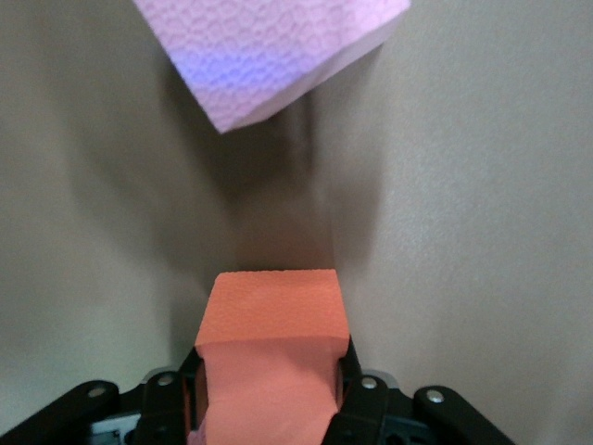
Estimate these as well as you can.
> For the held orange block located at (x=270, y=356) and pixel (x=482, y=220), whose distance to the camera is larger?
pixel (x=482, y=220)
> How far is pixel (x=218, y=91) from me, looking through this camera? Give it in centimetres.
10 centimetres
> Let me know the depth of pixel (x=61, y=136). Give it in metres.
0.17 metres
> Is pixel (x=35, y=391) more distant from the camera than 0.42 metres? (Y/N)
N
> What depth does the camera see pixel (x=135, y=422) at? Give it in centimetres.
10 centimetres
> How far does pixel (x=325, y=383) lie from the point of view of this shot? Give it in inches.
5 inches
